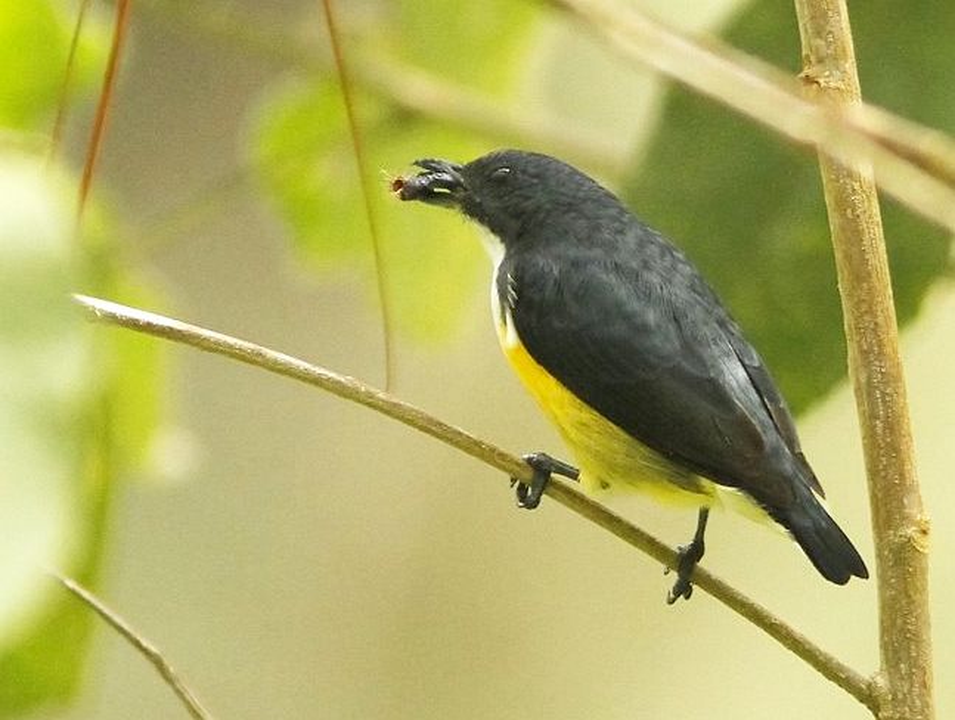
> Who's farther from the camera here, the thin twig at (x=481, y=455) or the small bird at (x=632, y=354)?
the small bird
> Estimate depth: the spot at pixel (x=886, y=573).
29.9 centimeters
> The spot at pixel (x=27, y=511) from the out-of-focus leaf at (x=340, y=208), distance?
23.8 centimeters
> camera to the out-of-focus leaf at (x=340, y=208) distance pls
43.4 centimeters
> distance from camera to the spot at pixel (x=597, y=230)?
40.9 centimeters
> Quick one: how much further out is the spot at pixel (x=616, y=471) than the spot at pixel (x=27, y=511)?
18.6 centimeters
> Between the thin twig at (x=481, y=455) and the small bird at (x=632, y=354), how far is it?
6.1 centimeters
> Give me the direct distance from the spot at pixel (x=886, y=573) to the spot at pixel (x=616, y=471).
9.3 centimeters
